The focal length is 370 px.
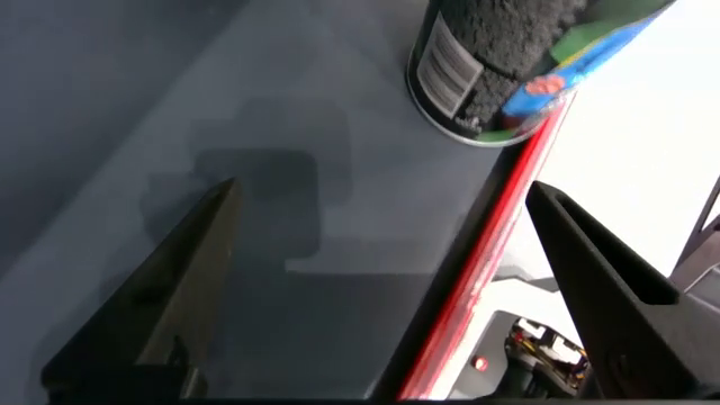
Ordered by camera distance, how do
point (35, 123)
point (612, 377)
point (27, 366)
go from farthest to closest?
point (35, 123)
point (27, 366)
point (612, 377)

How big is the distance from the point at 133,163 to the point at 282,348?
0.10 meters

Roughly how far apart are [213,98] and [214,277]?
91 mm

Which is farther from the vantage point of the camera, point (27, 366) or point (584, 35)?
point (27, 366)

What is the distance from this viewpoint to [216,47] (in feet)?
0.55

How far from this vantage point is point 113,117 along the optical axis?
15.5 centimetres

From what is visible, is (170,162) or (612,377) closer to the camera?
(612,377)

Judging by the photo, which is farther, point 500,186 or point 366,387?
point 500,186

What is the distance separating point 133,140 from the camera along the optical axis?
152 mm

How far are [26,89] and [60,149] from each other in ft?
0.11

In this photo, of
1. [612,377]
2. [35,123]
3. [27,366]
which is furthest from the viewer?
[35,123]

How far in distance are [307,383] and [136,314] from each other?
73 mm

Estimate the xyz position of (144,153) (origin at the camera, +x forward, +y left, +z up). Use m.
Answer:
(0.151, 0.086, 0.024)

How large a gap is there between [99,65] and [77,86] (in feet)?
0.04

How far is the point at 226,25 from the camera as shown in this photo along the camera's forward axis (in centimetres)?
17.0

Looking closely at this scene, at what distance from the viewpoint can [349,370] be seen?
13.1 centimetres

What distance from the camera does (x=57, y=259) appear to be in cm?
13.8

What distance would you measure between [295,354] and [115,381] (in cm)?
7.5

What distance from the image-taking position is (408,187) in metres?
0.15

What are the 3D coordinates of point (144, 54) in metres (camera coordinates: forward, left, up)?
(0.164, 0.094, 0.070)

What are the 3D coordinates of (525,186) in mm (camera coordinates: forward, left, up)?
(159, -74, 11)

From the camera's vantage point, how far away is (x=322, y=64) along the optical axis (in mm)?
166

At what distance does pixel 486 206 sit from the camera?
0.510 ft
